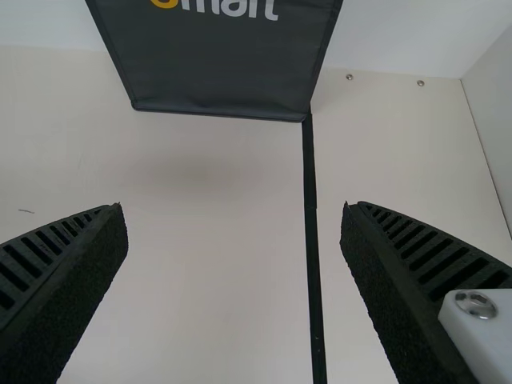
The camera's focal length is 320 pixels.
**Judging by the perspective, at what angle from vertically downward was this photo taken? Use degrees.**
25°

